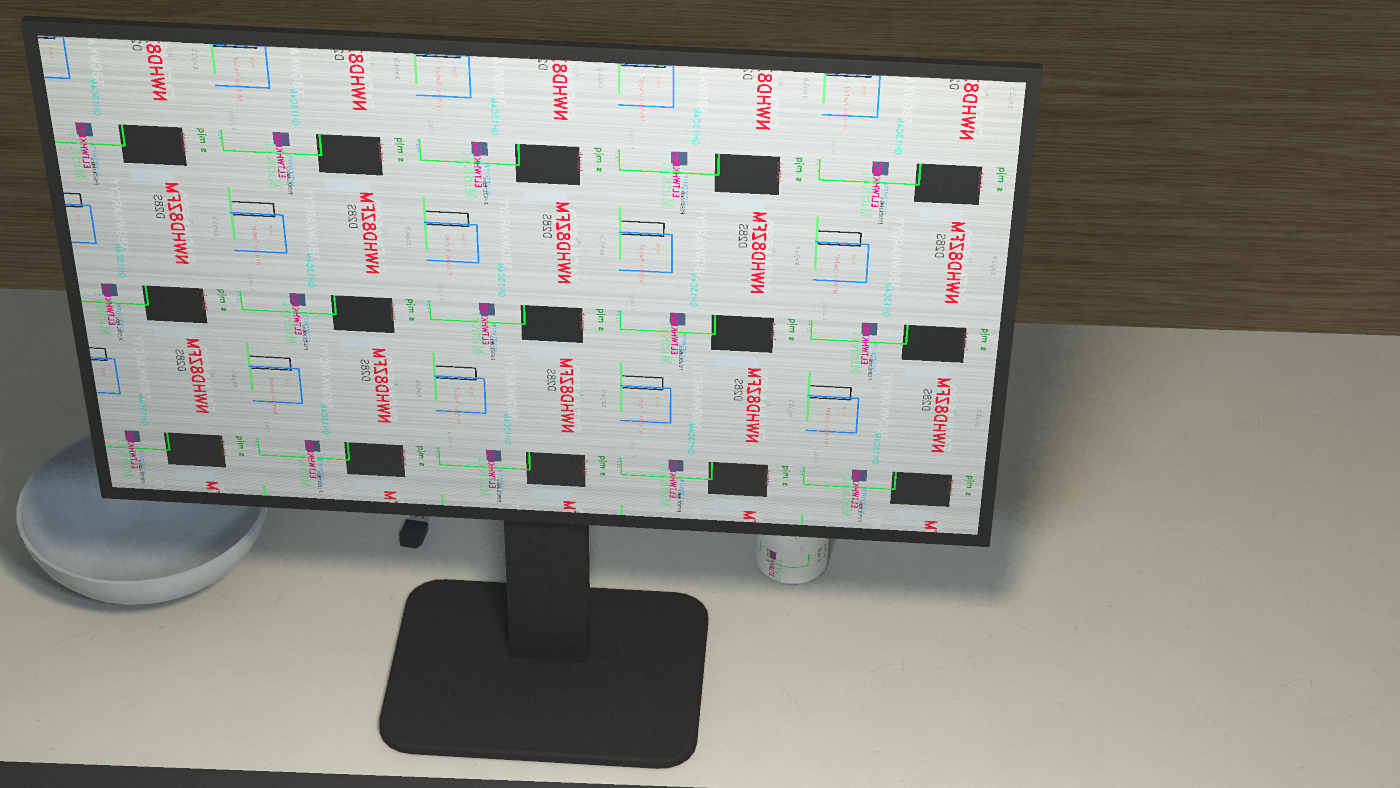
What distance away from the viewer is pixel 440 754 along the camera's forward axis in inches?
70.19

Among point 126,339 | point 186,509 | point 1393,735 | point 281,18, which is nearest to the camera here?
point 126,339

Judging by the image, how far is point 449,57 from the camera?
1530 millimetres

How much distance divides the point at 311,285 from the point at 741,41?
245.6cm

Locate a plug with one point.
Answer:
(414,531)

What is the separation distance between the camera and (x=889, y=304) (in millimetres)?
1620

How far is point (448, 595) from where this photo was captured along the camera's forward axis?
6.224 feet

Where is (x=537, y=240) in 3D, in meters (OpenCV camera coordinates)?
(-0.100, -0.095, 1.608)

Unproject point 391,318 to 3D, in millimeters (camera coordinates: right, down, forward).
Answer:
(-195, -48, 1653)

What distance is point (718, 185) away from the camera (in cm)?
157.3

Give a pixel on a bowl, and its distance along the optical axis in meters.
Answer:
[126,534], 1.953 meters

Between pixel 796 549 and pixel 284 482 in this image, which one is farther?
pixel 796 549

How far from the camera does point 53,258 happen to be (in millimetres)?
3559

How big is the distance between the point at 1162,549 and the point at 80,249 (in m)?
0.831

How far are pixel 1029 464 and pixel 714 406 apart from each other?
43.8 centimetres

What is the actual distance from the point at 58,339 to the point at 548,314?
662 mm

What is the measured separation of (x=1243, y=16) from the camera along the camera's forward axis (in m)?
4.111

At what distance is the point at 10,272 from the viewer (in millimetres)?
3532

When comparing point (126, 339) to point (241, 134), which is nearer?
point (241, 134)
